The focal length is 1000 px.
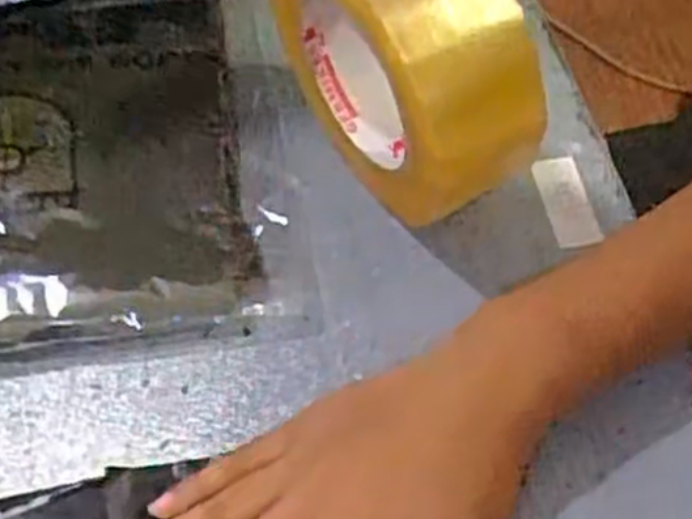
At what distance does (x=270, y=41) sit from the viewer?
0.525 m

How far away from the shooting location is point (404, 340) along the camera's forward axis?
418mm

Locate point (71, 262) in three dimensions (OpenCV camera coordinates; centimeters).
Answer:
(-11.5, 0.2, 43.0)

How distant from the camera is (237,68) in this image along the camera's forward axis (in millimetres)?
513

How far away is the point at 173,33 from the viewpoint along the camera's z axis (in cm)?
51.7

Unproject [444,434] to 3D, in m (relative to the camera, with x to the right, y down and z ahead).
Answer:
(0.035, 0.061, 0.343)

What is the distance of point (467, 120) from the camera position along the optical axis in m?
0.368

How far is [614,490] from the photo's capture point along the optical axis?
366mm

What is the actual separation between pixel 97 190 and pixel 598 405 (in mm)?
239

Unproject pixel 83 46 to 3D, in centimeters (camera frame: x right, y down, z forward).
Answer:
(-12.9, -10.5, 51.5)

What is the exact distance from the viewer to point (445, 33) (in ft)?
1.186

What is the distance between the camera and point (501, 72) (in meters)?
0.373

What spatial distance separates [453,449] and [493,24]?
0.156 m

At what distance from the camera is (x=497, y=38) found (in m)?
0.371
